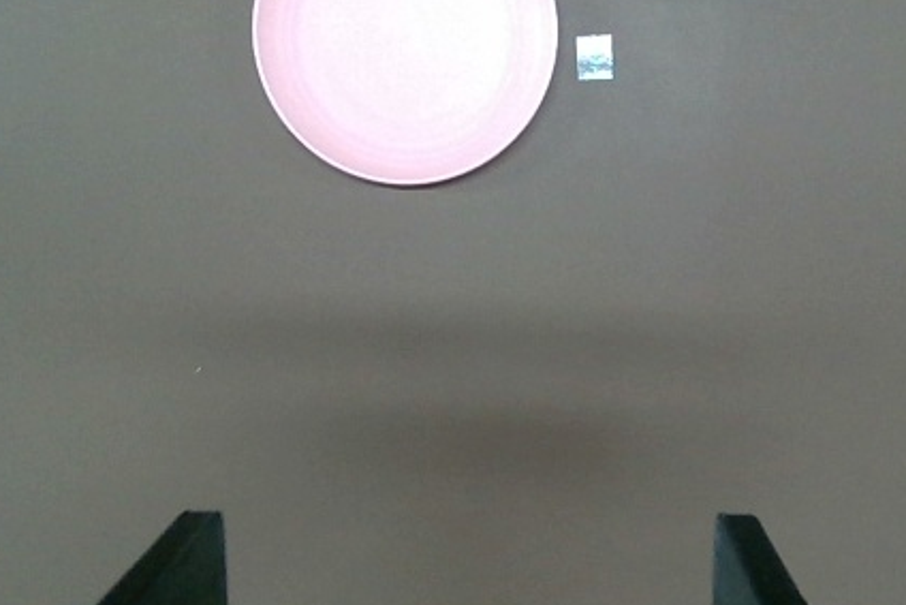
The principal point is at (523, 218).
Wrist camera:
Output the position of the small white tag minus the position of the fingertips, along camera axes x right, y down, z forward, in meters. (0.060, -0.169, 0.399)
